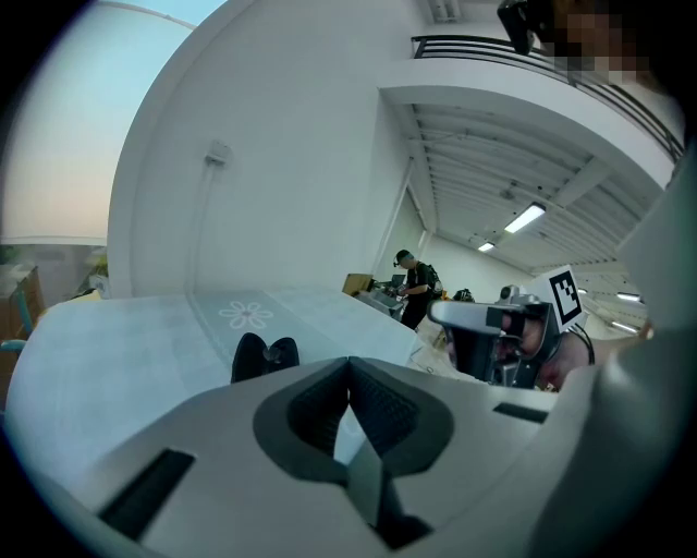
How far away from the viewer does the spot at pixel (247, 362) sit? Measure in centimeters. About 25.0 centimetres.
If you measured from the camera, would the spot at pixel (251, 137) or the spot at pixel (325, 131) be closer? The spot at pixel (251, 137).
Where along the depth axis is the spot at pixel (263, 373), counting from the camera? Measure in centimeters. About 26.8 centimetres.
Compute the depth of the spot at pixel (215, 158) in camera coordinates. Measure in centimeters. About 44.7 centimetres.
